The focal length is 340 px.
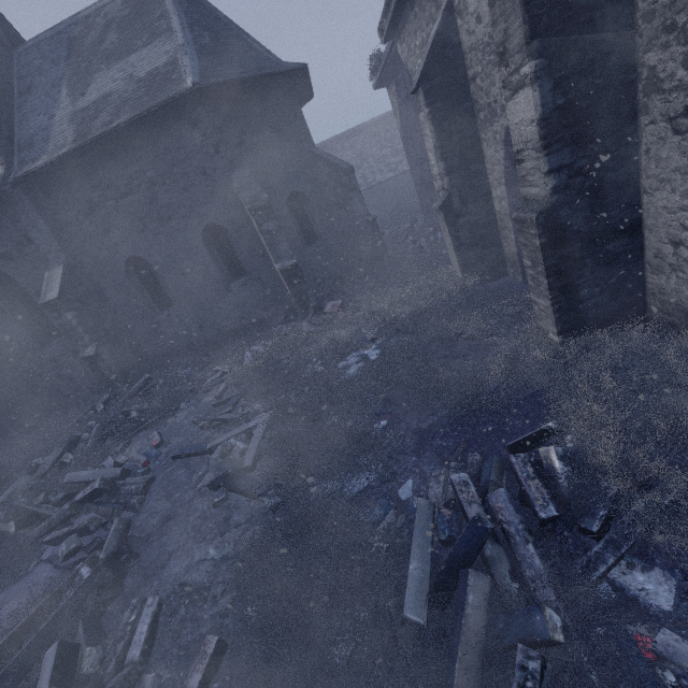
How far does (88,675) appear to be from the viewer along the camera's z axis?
3.62m

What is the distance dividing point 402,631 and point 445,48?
9413 mm

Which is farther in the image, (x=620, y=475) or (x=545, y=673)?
(x=620, y=475)

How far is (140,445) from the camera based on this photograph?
8.25m

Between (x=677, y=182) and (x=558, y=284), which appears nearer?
(x=677, y=182)

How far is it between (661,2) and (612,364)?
361 centimetres

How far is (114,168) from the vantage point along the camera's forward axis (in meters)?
10.3

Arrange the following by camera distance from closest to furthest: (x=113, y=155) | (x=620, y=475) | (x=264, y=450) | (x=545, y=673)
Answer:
(x=545, y=673)
(x=620, y=475)
(x=264, y=450)
(x=113, y=155)

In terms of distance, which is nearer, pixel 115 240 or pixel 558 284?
pixel 558 284

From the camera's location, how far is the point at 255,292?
11875 mm

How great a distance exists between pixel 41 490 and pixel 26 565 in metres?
2.49

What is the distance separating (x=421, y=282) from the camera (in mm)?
10117

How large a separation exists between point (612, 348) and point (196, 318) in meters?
11.7

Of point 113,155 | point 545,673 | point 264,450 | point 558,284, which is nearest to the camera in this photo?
point 545,673

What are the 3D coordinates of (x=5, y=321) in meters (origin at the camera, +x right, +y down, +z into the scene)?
(-11.44, -0.75, 11.64)

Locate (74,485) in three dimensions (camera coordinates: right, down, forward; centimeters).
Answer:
(-573, 301, 732)

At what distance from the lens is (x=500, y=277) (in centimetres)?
894

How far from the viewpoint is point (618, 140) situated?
395 cm

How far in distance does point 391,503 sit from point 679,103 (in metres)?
5.10

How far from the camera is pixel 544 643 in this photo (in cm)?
224

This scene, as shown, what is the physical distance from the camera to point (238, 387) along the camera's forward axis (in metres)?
9.16

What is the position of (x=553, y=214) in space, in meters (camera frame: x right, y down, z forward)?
(2.59, -1.60, 4.25)

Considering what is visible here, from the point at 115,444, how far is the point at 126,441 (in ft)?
0.82
